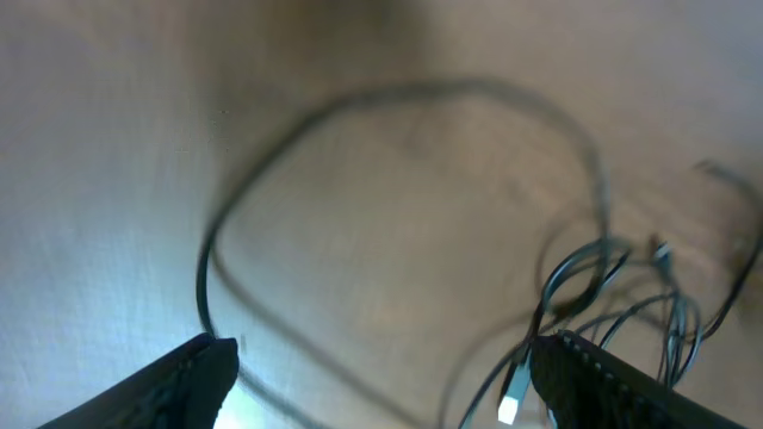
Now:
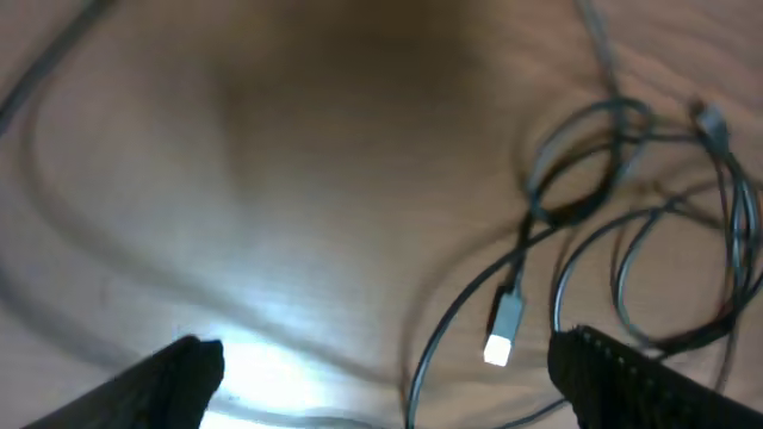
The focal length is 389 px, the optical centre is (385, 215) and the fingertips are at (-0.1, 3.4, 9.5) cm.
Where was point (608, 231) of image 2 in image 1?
[587, 329]
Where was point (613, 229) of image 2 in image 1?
[590, 327]
